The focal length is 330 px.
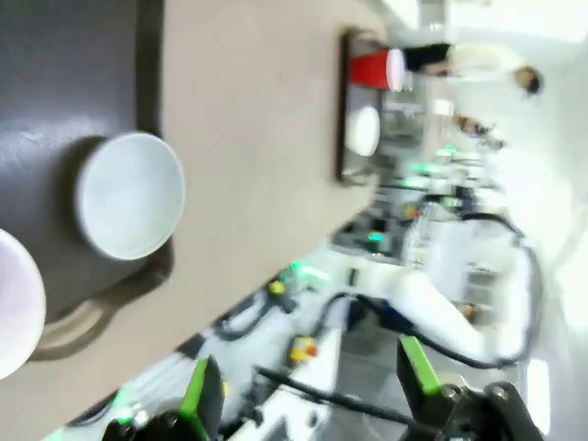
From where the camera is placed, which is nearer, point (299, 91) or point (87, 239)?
point (87, 239)

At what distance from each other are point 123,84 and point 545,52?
4166 millimetres

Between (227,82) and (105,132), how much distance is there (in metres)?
0.172

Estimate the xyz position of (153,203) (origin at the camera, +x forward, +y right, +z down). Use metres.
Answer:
(0.320, -0.135, -0.025)

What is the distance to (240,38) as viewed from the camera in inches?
14.73

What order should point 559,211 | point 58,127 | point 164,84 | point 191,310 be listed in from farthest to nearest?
point 559,211 > point 191,310 > point 164,84 > point 58,127

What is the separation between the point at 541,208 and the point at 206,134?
3691 mm

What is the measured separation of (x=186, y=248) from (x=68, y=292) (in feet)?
0.529

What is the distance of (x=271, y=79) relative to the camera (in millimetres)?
451

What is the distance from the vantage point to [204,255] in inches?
17.14

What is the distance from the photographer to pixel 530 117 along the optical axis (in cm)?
271.1

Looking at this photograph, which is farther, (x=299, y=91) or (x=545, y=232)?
(x=545, y=232)

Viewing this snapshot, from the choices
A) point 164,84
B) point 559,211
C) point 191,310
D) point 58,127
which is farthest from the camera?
point 559,211

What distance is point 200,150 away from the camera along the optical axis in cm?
37.9

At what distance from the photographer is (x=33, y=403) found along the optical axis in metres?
0.242

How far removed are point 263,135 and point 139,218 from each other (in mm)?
232

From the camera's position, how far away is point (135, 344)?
362mm

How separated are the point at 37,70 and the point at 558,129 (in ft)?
13.228

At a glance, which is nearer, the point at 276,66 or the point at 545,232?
the point at 276,66

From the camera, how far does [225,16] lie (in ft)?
1.114

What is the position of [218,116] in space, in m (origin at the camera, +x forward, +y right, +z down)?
(0.386, -0.083, -0.136)

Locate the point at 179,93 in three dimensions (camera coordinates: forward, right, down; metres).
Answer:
(0.327, -0.115, -0.145)

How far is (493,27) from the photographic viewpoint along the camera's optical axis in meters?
2.716
